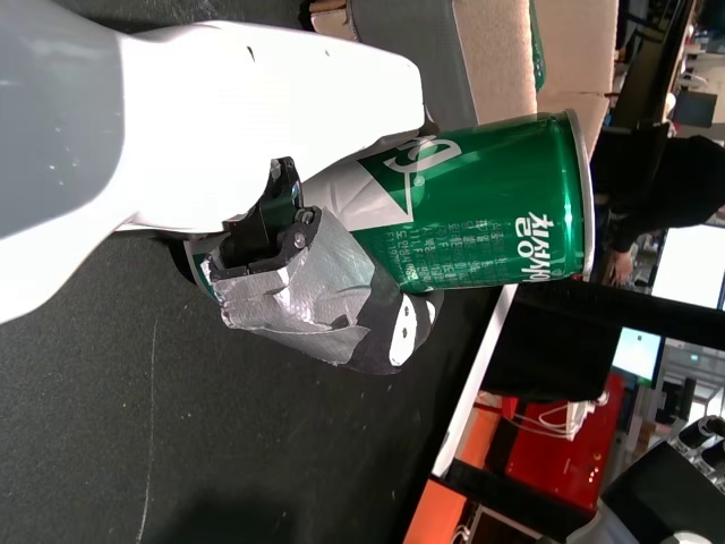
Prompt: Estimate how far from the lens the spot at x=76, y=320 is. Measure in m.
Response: About 0.156 meters from the camera.

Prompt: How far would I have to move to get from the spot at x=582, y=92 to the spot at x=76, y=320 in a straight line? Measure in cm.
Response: My estimate is 39.0 centimeters.

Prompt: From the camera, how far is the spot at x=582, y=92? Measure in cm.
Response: About 37.3 centimeters.

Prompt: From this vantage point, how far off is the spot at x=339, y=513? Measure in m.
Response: Looks like 0.340 meters.

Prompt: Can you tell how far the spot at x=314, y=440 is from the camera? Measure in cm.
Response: It's about 29.4 centimeters away.

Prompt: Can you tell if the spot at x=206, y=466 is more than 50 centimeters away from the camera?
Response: no

